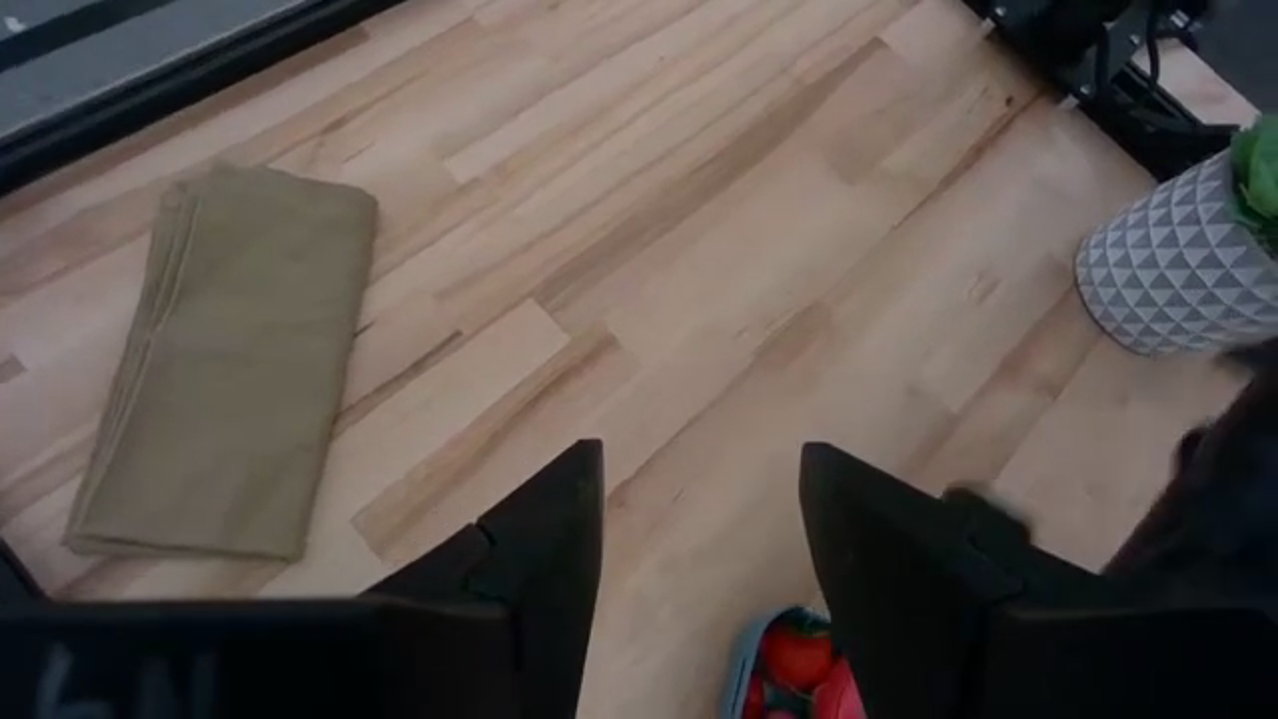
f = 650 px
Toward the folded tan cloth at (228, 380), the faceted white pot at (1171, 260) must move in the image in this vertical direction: down.
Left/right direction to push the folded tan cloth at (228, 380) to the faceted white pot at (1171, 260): right.
